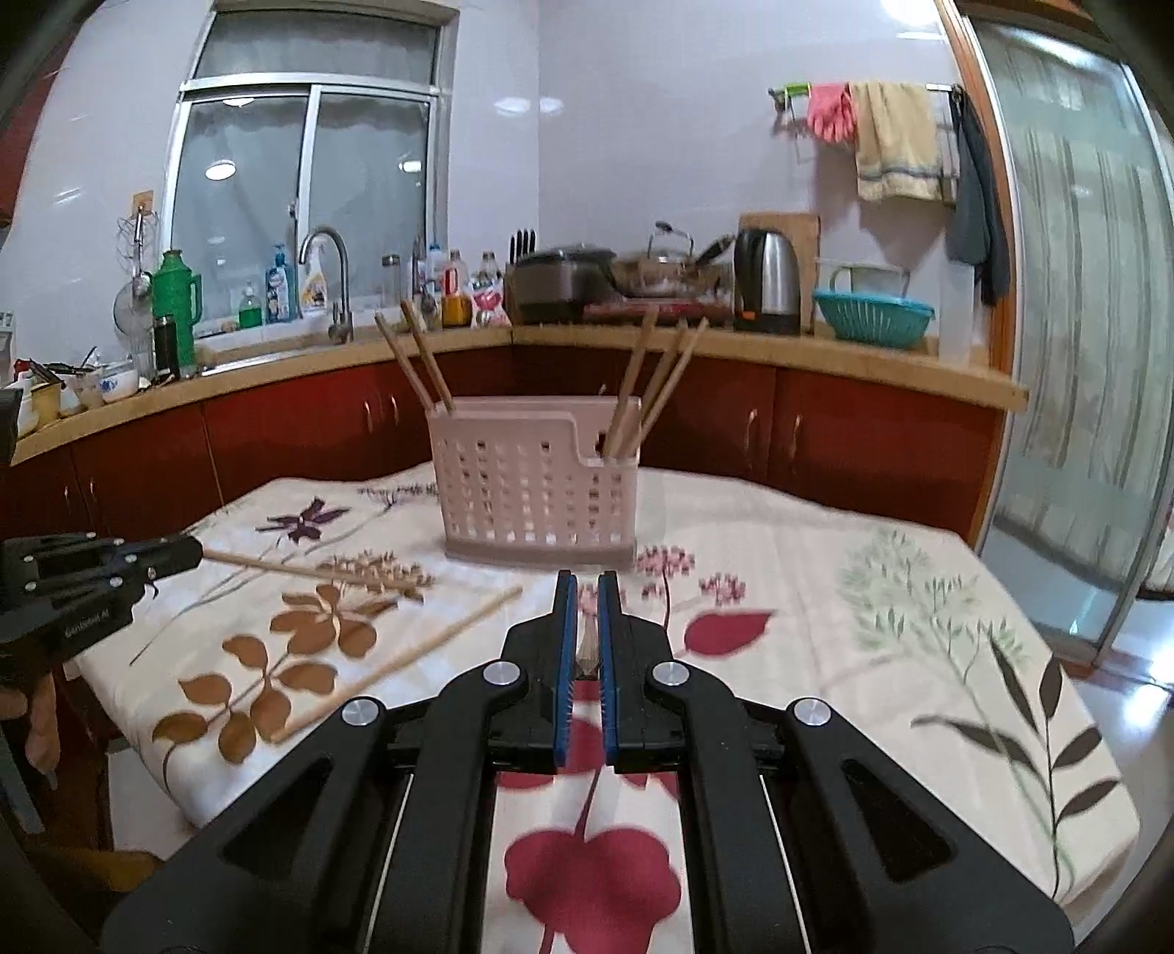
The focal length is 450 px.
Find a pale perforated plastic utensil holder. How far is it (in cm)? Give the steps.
Pixel: (527, 488)
Edges: (437, 483), (635, 481)
Span in pixels = √((635 - 437)² + (483 - 481)²) = 198 px
Actual span ≈ 17.7 cm
Depth = focal length · actual span / span in pixels = 450 · 17.7 / 198 = 40.2 cm
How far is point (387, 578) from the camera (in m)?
0.389
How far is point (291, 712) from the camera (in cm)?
22.4
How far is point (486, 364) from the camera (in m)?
1.114
